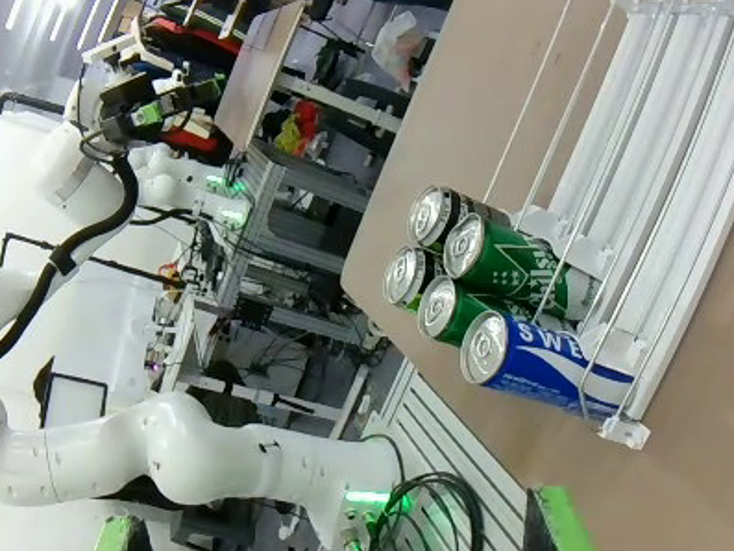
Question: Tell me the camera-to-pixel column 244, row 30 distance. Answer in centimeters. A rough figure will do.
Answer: 368 cm.

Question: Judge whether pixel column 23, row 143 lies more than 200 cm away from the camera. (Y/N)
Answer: Y.

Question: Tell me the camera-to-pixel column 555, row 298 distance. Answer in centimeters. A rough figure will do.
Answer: 54 cm.

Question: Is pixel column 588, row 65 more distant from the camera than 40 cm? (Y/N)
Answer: Y.

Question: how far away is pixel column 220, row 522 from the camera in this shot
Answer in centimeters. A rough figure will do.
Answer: 344 cm.

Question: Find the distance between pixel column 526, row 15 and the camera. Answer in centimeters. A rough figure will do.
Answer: 82 cm.

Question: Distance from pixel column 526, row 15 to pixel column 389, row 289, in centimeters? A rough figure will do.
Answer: 46 cm.

